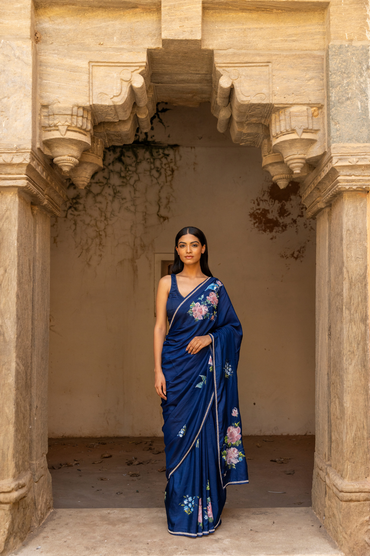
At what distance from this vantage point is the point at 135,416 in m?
5.58

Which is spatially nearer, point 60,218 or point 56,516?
point 56,516

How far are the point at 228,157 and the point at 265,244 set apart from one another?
1.12m

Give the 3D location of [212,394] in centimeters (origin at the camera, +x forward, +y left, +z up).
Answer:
(305, -17, -73)

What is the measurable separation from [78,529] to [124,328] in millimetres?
2814

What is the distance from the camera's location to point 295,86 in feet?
9.78

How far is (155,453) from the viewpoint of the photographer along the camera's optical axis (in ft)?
16.2

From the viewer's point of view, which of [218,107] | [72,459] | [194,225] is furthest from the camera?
[194,225]

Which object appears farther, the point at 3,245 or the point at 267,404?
the point at 267,404

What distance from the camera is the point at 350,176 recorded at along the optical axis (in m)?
2.80

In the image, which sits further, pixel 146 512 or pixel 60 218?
pixel 60 218

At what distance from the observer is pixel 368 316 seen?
285cm

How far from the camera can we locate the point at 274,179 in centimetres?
355

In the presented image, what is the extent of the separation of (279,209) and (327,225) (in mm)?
2613

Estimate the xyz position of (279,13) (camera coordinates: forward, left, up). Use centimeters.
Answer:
(302, -59, 165)

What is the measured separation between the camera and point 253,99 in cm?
296

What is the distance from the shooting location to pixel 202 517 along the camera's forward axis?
2.93 m

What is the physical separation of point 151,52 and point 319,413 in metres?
2.57

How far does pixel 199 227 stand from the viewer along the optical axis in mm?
5668

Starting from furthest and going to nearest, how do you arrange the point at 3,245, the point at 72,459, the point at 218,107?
the point at 72,459 > the point at 218,107 > the point at 3,245

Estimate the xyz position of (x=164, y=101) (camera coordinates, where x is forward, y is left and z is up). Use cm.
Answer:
(375, 16, 137)

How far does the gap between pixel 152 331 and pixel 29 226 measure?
2822 mm

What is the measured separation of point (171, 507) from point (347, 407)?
1212mm
